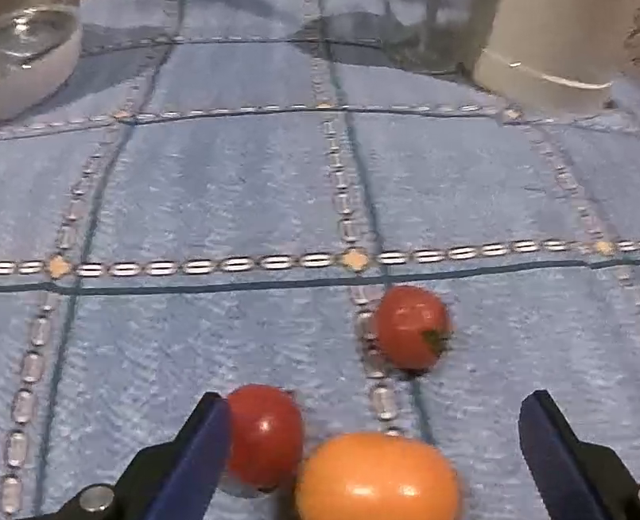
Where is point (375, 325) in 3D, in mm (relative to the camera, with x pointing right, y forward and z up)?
(19, 164, -22)

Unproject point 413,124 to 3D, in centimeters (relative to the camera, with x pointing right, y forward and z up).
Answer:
(5.4, 27.8, 8.1)

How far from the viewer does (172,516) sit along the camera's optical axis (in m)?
0.080

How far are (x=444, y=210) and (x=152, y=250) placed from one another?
133 mm

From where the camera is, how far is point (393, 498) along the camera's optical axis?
0.343 ft

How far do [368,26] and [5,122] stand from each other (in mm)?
308

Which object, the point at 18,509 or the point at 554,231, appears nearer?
the point at 18,509

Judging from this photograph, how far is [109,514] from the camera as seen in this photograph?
71 mm

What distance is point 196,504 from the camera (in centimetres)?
9.1

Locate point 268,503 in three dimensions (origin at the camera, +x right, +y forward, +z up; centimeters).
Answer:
(-1.7, 13.0, -7.1)

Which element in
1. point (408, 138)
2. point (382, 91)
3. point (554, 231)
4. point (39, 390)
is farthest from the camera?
point (382, 91)

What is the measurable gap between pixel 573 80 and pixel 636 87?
0.161m

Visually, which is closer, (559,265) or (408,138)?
(559,265)

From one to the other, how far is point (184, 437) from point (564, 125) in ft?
1.021

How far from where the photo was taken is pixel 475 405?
0.154 meters

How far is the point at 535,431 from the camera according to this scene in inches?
3.96

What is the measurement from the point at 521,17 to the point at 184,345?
307 mm

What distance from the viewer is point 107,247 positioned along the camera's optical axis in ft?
0.653

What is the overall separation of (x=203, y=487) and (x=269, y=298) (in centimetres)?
9.5

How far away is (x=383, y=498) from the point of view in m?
0.104

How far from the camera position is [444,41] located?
36.1cm

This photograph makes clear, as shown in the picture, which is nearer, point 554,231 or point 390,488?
point 390,488

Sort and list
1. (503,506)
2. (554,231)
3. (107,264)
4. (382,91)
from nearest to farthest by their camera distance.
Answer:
(503,506)
(107,264)
(554,231)
(382,91)
